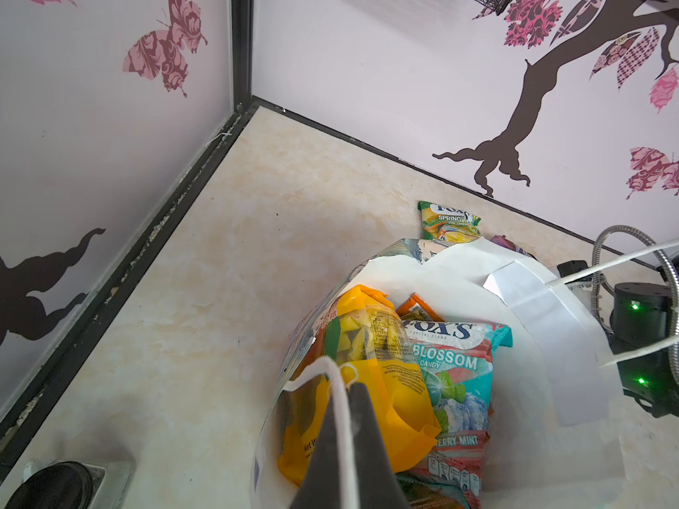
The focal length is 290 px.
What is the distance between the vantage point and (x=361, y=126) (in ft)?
2.137

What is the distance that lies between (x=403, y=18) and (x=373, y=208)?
1.048 ft

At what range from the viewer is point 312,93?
61.6 centimetres

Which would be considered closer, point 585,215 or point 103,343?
point 103,343

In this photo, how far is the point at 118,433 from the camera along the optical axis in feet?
1.014

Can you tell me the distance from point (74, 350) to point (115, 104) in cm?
28.9

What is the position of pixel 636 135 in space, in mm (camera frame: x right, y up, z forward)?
(615, 230, 560)

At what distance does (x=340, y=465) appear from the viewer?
0.213 feet

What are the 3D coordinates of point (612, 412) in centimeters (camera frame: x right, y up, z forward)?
(18.6, -10.0, 19.3)

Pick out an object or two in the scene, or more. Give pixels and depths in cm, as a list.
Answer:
- paper bag [552, 353]: 23.3 cm

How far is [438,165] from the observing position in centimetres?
69.0

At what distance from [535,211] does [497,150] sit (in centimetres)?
21.9

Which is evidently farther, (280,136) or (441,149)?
(441,149)

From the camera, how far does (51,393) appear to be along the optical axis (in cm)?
32.7

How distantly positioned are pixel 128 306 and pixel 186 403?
13.7 cm

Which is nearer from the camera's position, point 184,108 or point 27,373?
point 27,373

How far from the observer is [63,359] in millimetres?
363

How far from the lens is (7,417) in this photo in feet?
1.081
